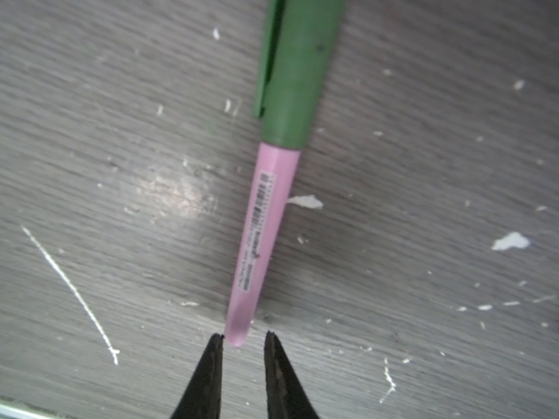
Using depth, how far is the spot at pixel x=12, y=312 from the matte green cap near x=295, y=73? 15.9cm
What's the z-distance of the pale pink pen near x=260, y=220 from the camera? 7.4cm
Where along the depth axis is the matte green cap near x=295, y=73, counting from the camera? 5.8cm
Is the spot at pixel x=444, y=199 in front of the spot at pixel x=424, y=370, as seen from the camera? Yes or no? yes
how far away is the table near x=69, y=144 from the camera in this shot 7.0cm
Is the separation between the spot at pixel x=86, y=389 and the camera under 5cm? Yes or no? no
